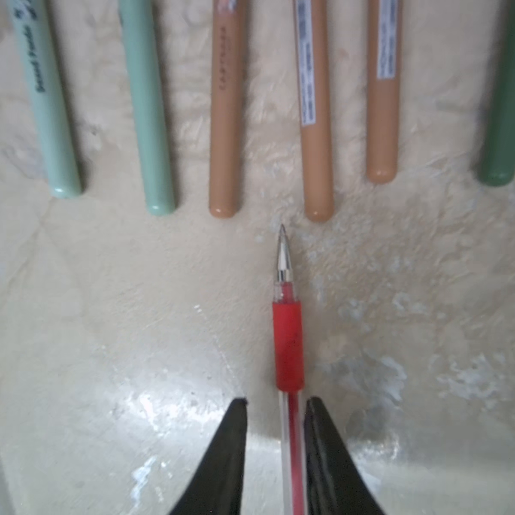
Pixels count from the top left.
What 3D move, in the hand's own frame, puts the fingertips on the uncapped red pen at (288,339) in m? 0.005 m to the right, 0.016 m up, 0.017 m forward
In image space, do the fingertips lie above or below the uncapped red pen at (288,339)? below
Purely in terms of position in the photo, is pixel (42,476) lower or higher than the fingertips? lower
